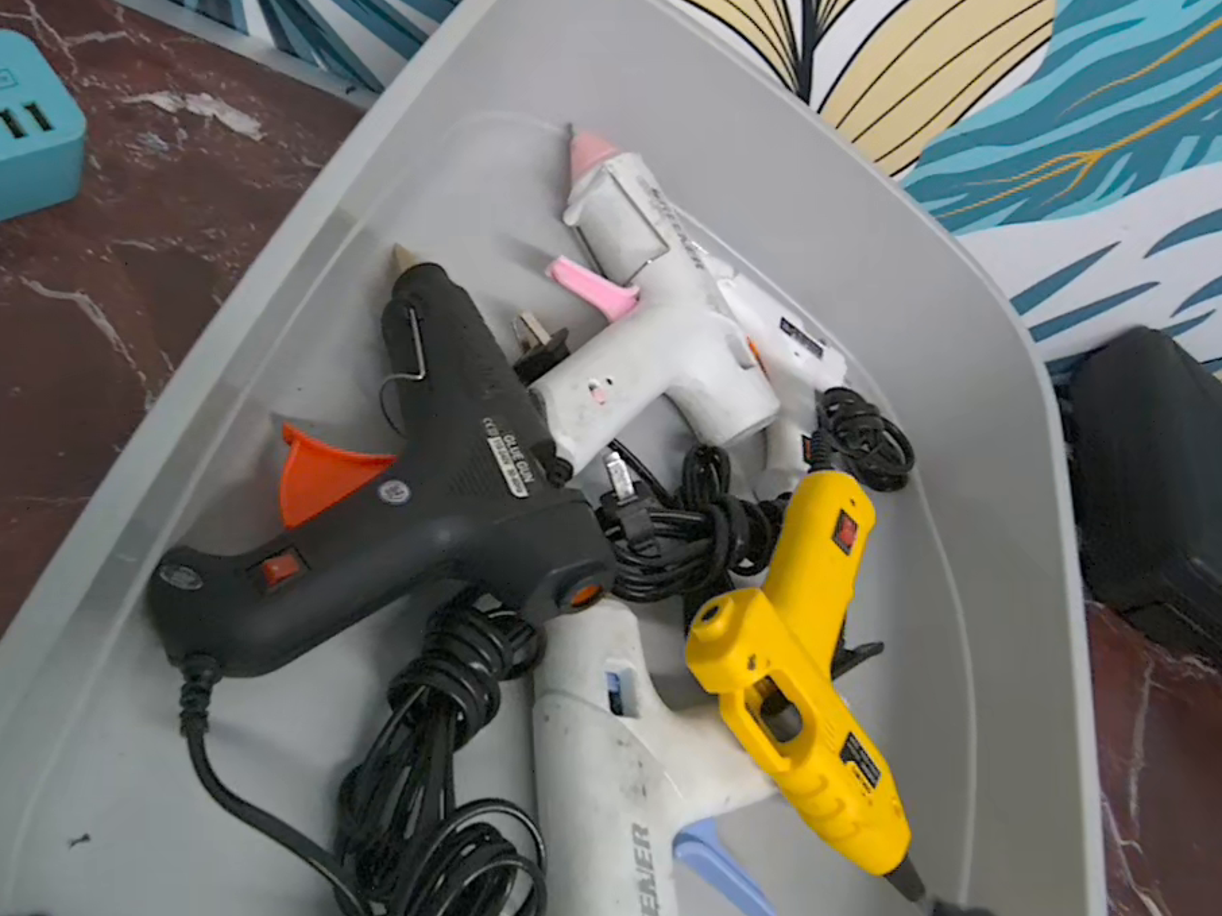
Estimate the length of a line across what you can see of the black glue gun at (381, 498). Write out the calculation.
Physical span ≈ 14.2 cm
Opposite edges: (154, 622), (539, 413)
Apparent span = √((539 − 154)² + (622 − 413)²) = 438 px
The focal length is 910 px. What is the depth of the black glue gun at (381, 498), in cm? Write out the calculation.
Distance = focal length × physical span ÷ apparent span = 910 × 14.2 ÷ 438 = 29.5 cm
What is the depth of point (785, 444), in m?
0.436
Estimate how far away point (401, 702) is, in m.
0.292
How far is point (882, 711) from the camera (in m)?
0.401
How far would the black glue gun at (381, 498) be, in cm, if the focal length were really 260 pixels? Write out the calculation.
Distance = focal length × physical span ÷ apparent span = 260 × 14.2 ÷ 438 = 8.4 cm
